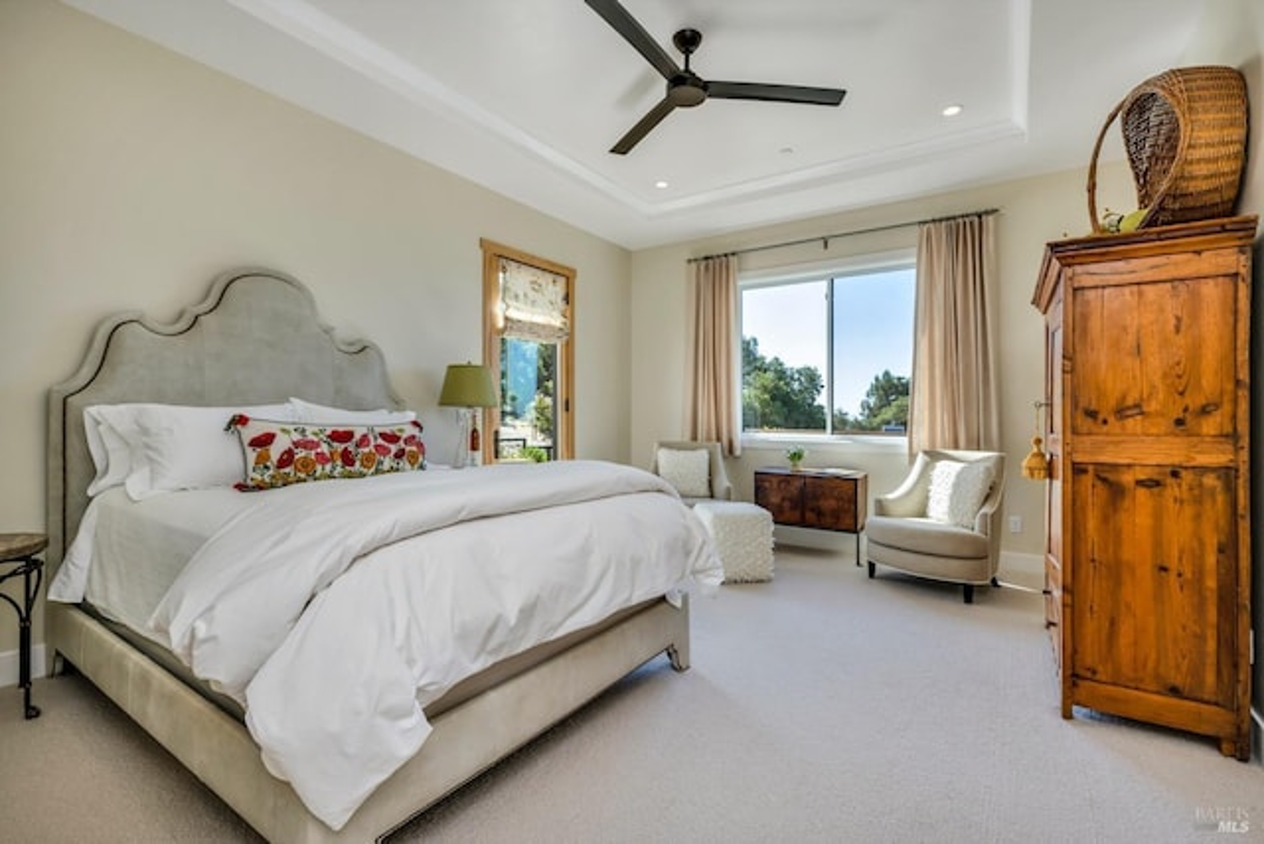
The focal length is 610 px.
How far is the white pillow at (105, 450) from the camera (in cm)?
254.3
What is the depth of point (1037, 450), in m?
2.693
